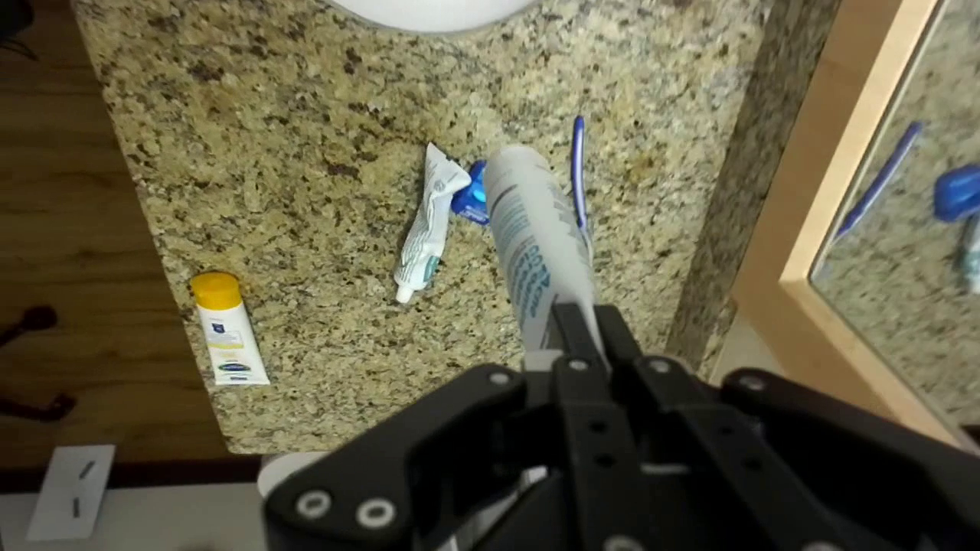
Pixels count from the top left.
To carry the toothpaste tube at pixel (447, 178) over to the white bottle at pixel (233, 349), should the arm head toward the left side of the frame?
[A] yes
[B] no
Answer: [A] yes
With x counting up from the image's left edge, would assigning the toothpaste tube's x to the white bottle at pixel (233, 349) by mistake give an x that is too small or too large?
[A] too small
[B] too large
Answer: [B] too large
